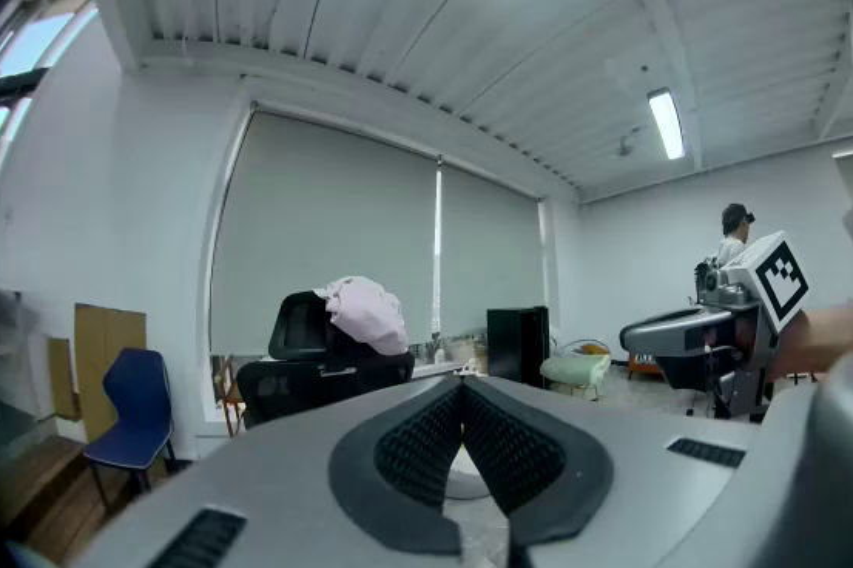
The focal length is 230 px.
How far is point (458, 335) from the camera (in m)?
2.266
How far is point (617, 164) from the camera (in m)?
2.866
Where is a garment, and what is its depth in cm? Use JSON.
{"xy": [361, 307], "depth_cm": 51.7}
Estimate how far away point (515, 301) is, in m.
2.822
